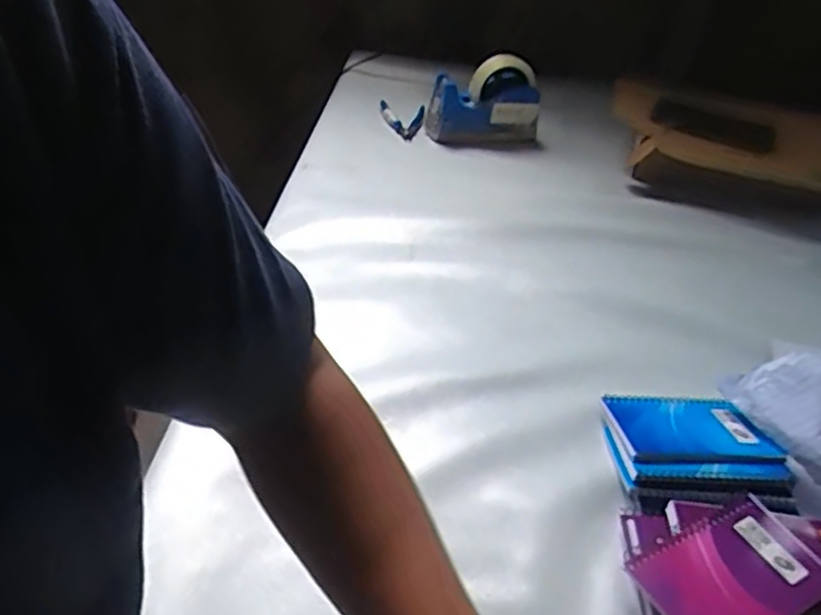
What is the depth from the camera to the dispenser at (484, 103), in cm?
101.2
